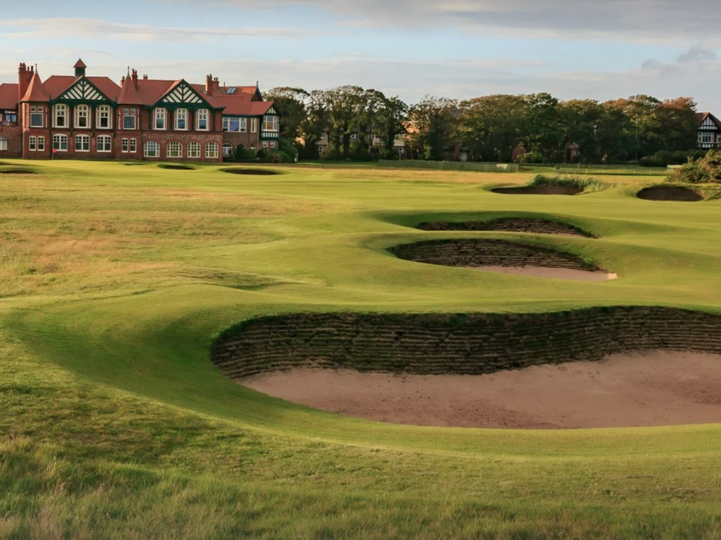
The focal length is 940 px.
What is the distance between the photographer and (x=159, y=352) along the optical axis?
48.6 ft

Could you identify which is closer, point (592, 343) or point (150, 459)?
point (150, 459)

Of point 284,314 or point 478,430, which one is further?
point 284,314

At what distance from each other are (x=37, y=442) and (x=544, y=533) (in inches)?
199

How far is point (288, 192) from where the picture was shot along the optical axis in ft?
189

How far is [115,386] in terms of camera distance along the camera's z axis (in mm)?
11880

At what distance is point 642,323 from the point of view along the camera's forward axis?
1978 centimetres

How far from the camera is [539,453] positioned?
10859 millimetres

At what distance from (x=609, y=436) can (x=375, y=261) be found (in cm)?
1499

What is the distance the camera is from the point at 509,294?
2236cm

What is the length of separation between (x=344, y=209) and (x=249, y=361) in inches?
1156

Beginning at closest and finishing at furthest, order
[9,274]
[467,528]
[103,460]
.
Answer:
[467,528] < [103,460] < [9,274]

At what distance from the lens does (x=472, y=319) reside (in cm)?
1801

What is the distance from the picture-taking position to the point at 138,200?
46866 mm

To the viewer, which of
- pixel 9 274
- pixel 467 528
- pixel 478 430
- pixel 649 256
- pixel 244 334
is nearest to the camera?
pixel 467 528

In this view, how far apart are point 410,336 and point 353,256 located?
995 cm

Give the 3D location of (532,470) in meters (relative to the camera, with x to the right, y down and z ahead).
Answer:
(1.71, 1.99, 9.40)

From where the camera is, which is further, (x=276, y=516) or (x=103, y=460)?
(x=103, y=460)

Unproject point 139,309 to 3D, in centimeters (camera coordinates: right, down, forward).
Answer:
(-401, 72, 1700)

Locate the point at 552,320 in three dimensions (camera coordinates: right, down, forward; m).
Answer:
(3.79, 1.00, 18.74)

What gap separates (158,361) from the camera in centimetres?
1431

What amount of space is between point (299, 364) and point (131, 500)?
8739 millimetres

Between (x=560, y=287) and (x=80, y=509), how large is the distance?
17.9 m
